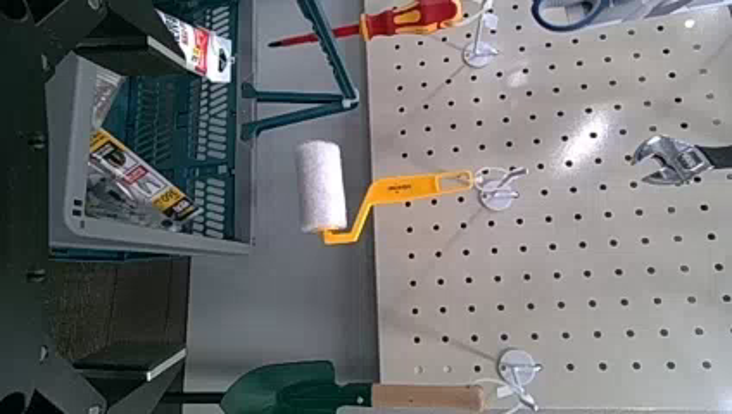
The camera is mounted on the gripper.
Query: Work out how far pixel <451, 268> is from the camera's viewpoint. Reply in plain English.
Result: It's about 0.393 meters away.
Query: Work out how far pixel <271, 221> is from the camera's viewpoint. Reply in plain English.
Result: It's about 0.485 meters away.
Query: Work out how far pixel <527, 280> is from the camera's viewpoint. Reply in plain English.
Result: It's about 0.377 meters away.
